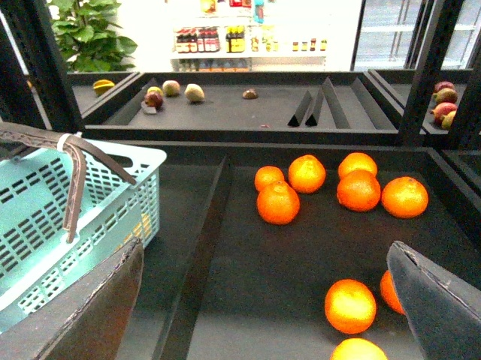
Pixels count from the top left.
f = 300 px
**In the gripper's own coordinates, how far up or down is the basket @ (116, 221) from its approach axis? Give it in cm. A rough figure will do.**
down: 23cm

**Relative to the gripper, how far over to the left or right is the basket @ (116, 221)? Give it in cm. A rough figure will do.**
left: 21cm

